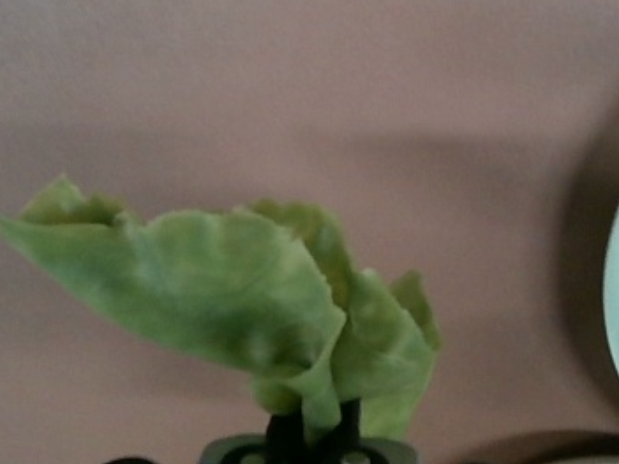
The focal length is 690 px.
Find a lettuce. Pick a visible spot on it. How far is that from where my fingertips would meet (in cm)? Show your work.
Where the fingertips would meet: pixel (320, 430), depth ≈ 16.4 cm
Lettuce: pixel (254, 288), depth ≈ 13.0 cm
Ahead = object depth - fingertip depth = 13.0 - 16.4 = -3.4 cm
Right of the fingertips ≈ -1.0 cm
Down from the fingertips ≈ -4.0 cm
Distance = √(ahead² + right² + down²) = √((-3.4)² + (-1.0)² + (-4.0)²) = 5.3 cm
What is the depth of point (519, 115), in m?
0.257
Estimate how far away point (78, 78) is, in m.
0.258
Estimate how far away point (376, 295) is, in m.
0.138
